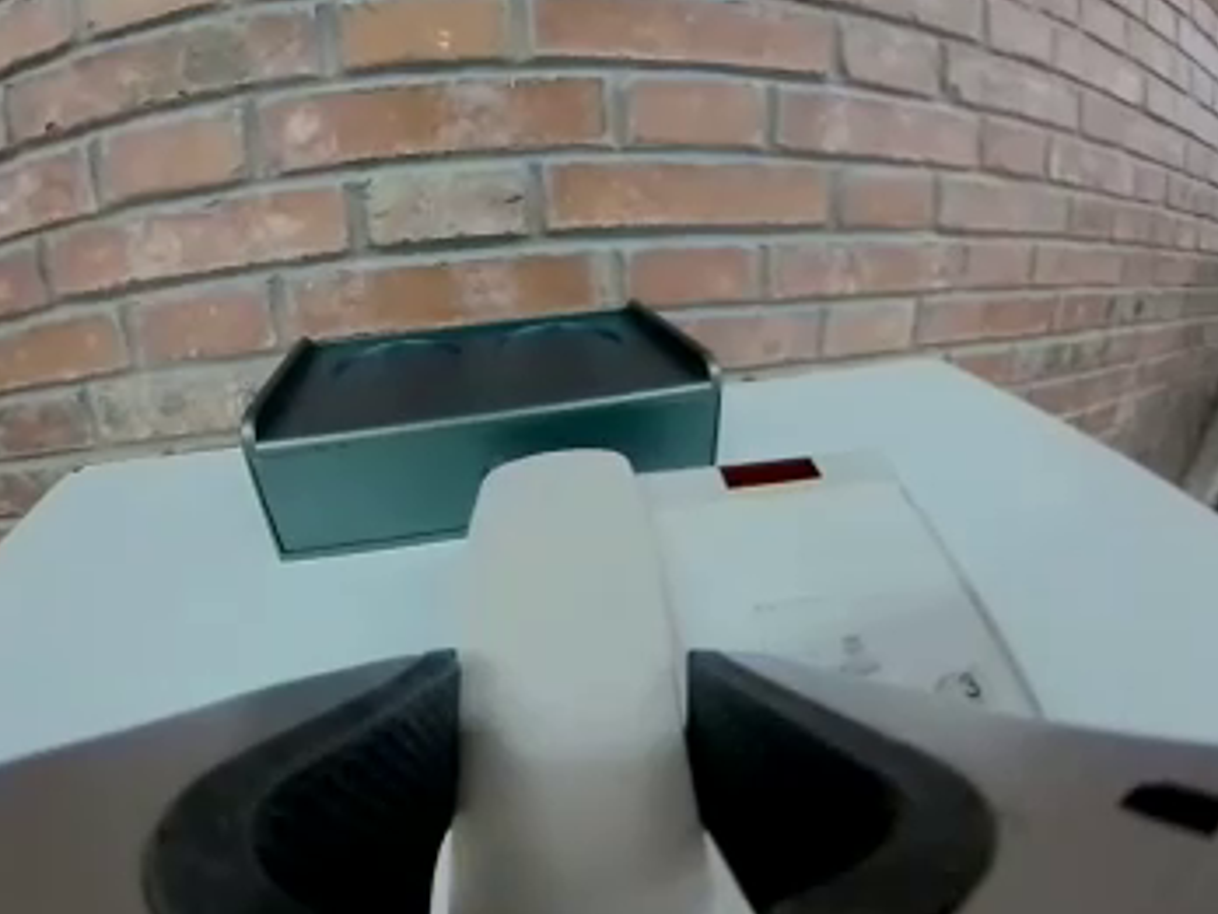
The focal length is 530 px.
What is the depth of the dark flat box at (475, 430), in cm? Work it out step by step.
Real size ≈ 23.9 cm
Endpoints: (247, 455), (720, 404)
Size in the image = sqrt((720 - 247)^2 + (455 - 404)^2) = 476 px
Distance = focal length * real size / size in the image = 530 * 23.9 / 476 = 26.6 cm
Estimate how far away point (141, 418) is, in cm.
34.5
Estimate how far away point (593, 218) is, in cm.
36.6
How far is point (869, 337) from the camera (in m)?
0.46
